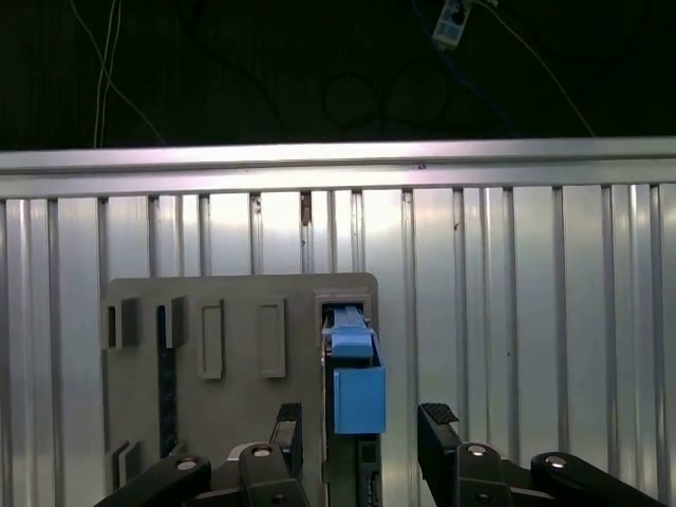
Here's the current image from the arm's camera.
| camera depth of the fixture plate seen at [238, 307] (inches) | 12.5 |
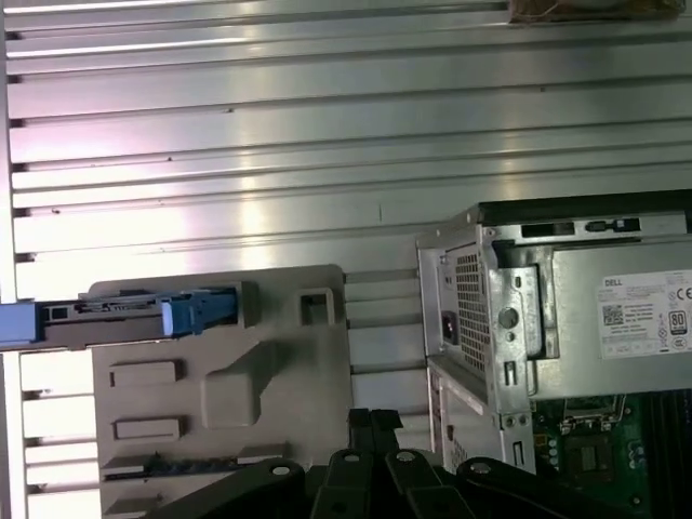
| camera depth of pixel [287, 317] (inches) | 14.4 |
